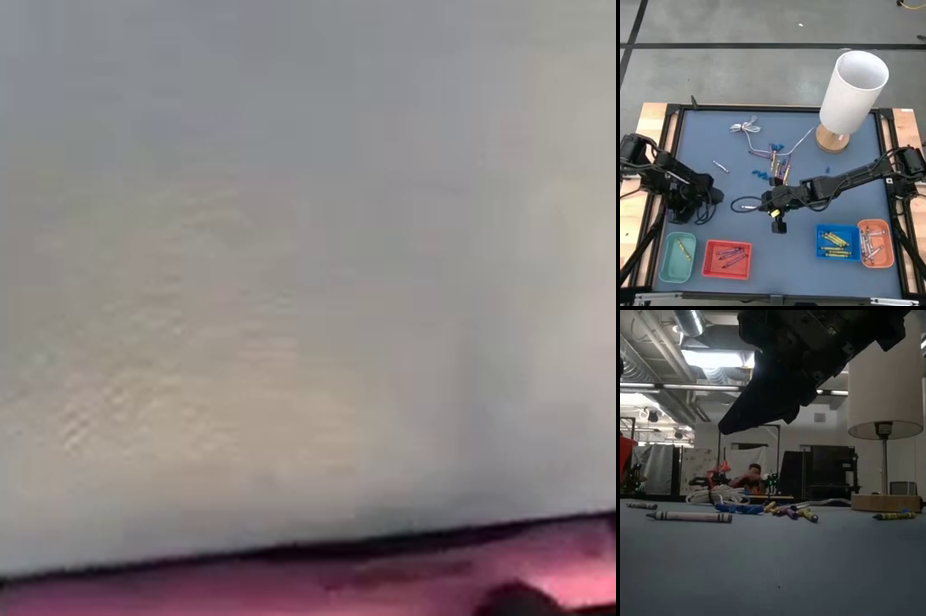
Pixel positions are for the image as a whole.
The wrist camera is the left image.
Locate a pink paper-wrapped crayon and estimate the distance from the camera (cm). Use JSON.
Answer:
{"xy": [284, 606], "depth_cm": 9.8}

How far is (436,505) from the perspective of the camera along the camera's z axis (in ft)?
0.34

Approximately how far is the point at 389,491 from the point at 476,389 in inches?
0.62

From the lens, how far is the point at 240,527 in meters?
0.10

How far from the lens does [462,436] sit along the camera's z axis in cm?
9.3

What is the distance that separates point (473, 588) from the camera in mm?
101

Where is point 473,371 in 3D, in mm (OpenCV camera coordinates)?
(12, 5, 86)

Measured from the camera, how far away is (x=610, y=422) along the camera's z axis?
0.10 meters

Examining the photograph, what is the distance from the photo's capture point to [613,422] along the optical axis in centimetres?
9.5

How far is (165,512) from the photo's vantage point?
0.10 meters

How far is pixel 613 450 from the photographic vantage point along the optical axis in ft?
0.33

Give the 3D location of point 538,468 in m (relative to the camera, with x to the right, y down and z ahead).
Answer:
(0.020, 0.014, 0.100)
